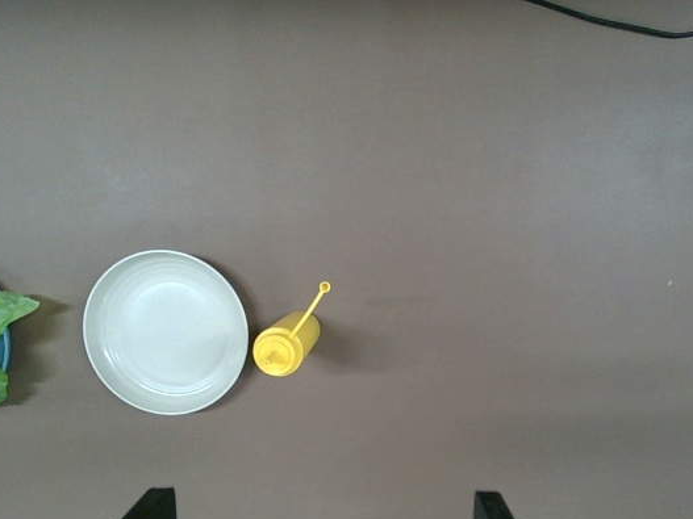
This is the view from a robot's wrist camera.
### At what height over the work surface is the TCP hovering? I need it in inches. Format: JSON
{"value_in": 17.7}

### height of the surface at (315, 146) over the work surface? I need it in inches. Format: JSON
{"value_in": 0.0}

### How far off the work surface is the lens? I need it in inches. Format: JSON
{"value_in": 23.7}

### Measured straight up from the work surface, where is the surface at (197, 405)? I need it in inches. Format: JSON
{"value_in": 0.8}

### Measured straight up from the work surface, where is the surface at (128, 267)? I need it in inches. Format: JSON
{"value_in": 0.6}

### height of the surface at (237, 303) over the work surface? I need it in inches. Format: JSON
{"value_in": 0.9}

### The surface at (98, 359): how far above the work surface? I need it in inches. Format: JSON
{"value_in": 0.8}

